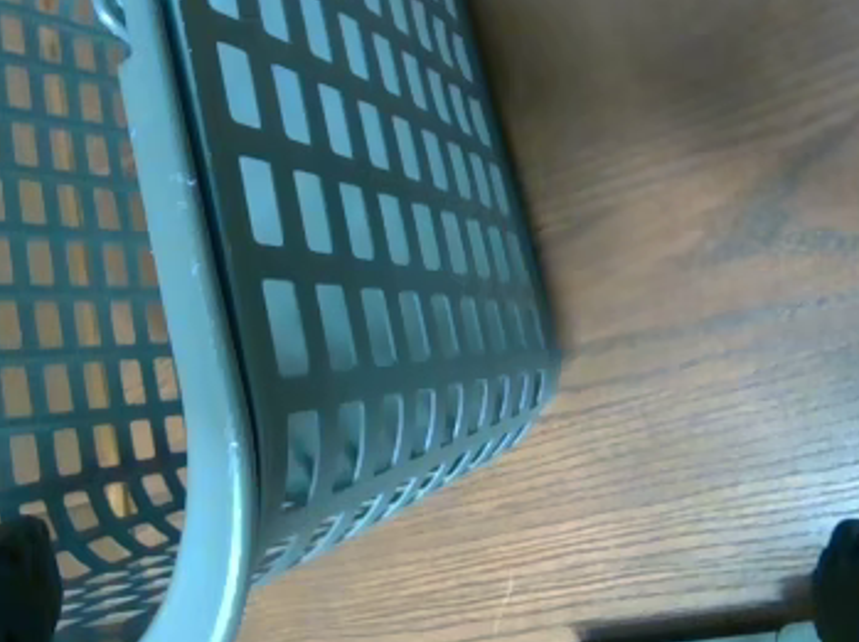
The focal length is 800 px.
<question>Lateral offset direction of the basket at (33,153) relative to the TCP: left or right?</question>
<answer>left</answer>
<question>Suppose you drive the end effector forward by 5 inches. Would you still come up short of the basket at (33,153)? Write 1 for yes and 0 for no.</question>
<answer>1</answer>
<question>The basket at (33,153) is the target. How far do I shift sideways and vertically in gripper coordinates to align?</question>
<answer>left 7.8 inches, down 1.8 inches</answer>
